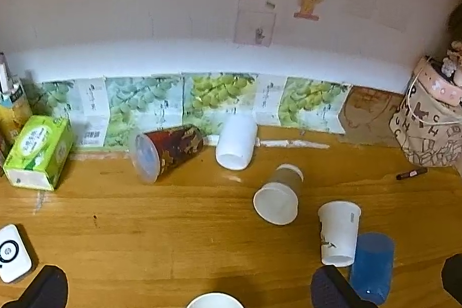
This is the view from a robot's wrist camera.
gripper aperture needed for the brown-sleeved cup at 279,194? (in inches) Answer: around 2.6 in
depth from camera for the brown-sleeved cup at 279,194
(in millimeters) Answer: around 458 mm
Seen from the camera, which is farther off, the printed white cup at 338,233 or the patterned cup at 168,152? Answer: the patterned cup
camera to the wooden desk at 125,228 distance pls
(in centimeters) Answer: around 47.7 cm
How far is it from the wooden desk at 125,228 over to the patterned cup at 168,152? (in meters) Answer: around 0.139 m
